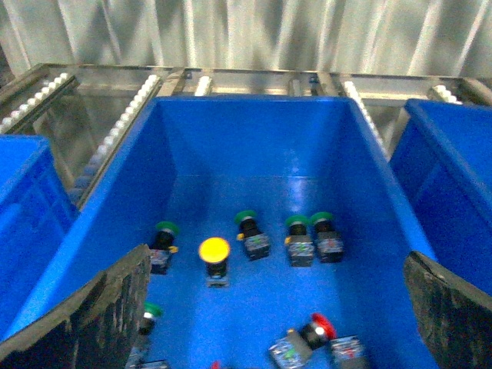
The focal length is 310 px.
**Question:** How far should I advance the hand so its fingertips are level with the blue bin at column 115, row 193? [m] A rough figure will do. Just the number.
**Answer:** 0.25

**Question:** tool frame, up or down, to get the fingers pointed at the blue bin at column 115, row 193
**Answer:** down

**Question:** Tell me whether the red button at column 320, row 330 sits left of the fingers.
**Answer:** no

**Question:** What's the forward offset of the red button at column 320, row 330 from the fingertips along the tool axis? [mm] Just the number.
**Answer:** 159

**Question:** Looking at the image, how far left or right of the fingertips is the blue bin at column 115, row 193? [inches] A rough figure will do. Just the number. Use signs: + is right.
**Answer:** -7

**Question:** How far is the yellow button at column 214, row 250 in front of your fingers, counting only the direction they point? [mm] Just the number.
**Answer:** 262

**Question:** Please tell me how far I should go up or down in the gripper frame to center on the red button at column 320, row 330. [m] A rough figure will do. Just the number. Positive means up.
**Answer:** -0.27

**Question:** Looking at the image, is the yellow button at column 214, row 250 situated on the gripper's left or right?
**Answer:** left

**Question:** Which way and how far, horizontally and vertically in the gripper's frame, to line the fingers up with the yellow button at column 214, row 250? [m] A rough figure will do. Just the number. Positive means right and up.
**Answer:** [-0.05, -0.23]

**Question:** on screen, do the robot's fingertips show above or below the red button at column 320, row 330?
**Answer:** above

